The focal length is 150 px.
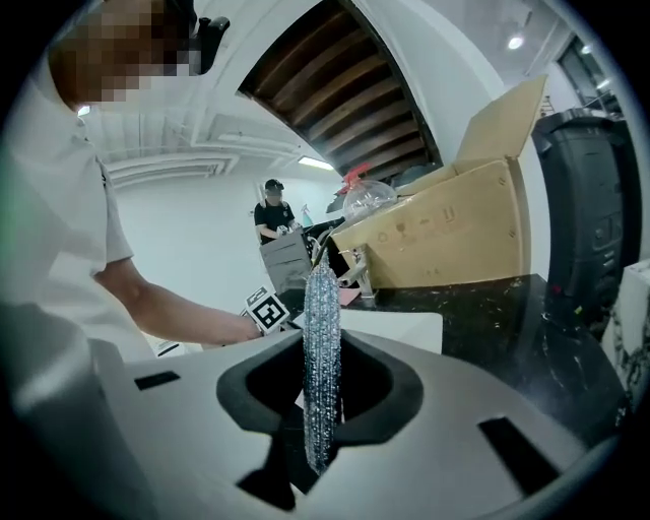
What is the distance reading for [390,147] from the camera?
5.573 ft

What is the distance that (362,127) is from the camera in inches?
57.10

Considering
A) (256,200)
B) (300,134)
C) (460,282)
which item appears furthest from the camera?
(256,200)

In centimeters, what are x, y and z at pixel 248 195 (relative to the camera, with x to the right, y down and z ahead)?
(-135.1, -107.3, 239.2)

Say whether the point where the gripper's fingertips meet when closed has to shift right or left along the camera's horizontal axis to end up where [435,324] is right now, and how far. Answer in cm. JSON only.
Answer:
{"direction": "right", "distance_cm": 24.5}

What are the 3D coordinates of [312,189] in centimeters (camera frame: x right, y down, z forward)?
(-32.7, -162.3, 347.9)

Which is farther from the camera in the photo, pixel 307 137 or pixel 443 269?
pixel 307 137

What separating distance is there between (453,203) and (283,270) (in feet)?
3.211

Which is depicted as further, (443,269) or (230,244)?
(230,244)

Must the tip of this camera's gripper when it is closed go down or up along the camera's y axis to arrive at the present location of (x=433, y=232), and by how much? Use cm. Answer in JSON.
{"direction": "up", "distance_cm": 11.5}

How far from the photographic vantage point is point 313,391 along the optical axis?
0.240 feet

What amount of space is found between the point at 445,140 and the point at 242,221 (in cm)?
288.6

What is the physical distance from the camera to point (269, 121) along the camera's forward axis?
4.781ft

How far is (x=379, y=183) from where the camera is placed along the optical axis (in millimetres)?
585

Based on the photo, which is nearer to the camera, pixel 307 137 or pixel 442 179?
pixel 442 179

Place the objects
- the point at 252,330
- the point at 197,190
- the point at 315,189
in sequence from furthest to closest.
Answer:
the point at 315,189, the point at 197,190, the point at 252,330

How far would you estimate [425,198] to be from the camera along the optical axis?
309 millimetres

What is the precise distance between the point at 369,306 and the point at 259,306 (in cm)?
30.1

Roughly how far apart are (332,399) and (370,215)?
0.595 metres

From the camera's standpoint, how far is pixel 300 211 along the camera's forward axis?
3150mm

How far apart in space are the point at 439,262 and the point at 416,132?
1.971 metres

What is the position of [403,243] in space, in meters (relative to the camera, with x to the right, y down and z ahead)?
(0.214, -0.038, 0.393)

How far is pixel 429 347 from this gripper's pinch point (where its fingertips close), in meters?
0.264

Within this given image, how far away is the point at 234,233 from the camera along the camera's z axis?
2166 millimetres

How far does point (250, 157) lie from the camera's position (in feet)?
7.324

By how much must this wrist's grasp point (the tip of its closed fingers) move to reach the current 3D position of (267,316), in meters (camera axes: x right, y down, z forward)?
(-0.113, 0.070, 0.186)

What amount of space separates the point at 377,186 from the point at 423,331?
1.782 feet
